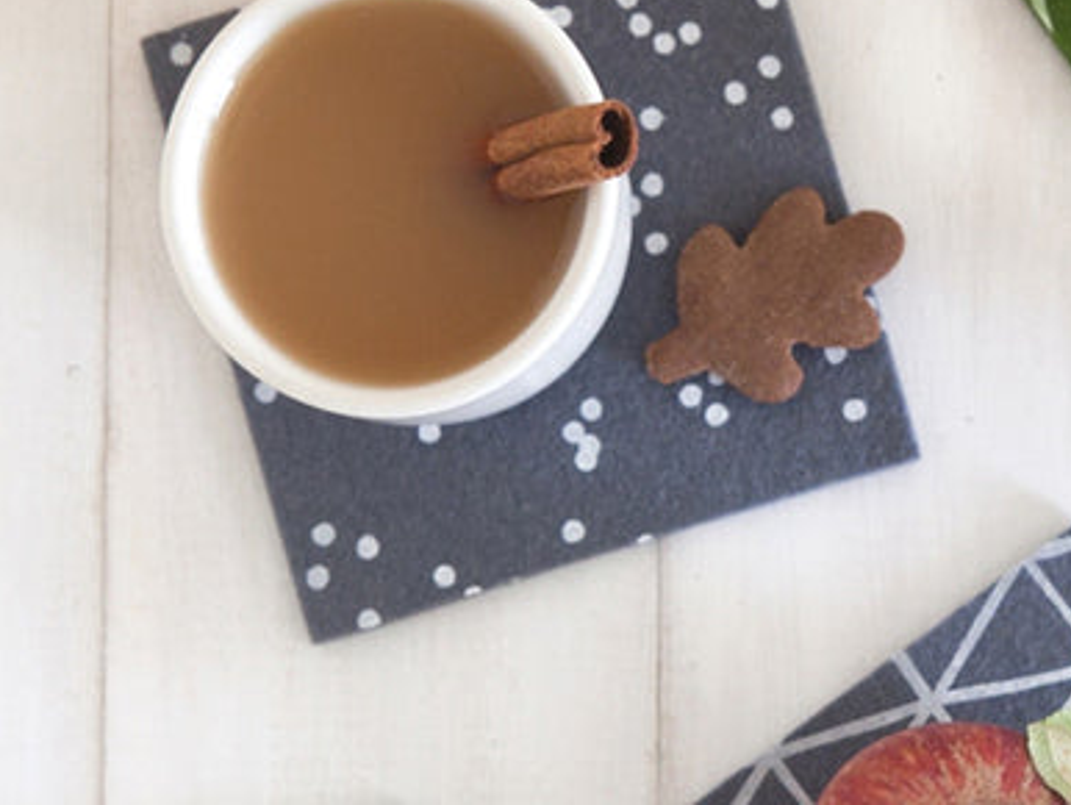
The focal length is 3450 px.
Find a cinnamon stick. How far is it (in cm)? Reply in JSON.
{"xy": [561, 151], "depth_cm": 54.9}
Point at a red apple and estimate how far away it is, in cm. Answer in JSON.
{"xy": [941, 770], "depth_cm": 56.1}
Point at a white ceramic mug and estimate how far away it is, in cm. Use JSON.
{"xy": [506, 362], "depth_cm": 55.7}
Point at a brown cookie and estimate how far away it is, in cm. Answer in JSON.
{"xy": [775, 295], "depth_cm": 59.3}
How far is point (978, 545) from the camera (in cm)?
59.8
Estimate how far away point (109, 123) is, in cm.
61.5
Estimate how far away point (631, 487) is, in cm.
60.0
